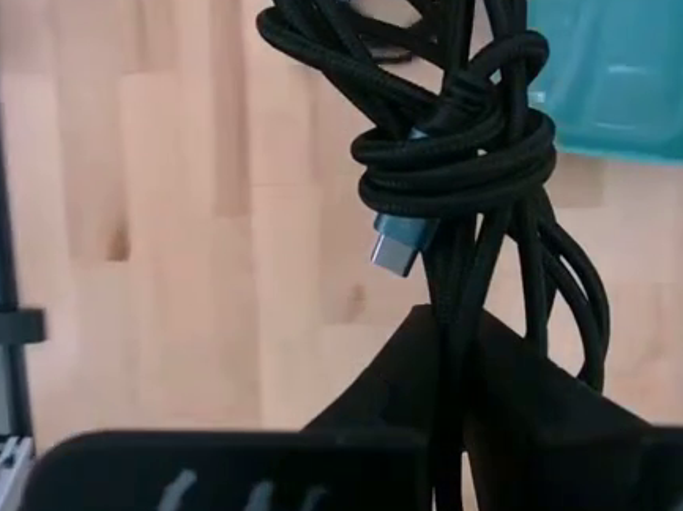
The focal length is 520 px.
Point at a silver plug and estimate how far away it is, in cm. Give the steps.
Position in the image: (396, 248)
Edge pixels: (383, 267), (408, 218)
Apparent size = sqrt((408 - 383)^2 + (267 - 218)^2) = 55 px
Actual size: about 1.0 cm
Distance from the camera = focal length * actual size / apparent size = 520 * 1.0 / 55 = 9.5 cm
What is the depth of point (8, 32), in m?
0.348
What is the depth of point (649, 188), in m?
0.320
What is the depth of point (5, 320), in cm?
37.0
